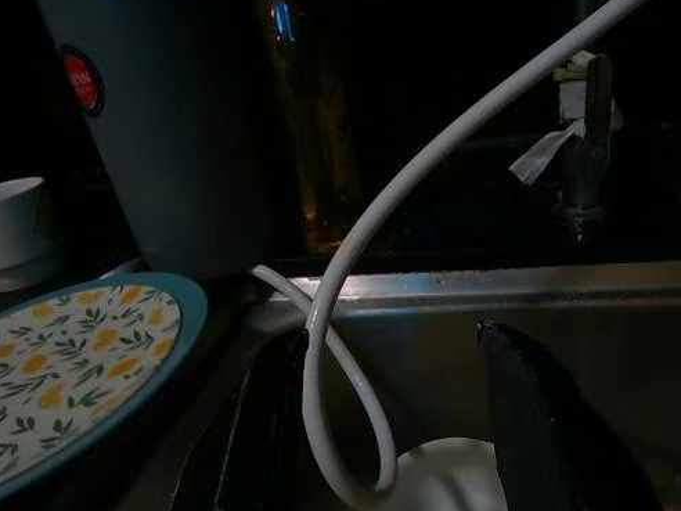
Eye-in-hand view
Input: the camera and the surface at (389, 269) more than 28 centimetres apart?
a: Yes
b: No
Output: a
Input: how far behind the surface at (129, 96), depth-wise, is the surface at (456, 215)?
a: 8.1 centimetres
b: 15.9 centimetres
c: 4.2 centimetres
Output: a
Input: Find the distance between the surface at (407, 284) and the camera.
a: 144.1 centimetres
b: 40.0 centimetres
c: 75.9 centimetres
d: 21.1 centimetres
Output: b
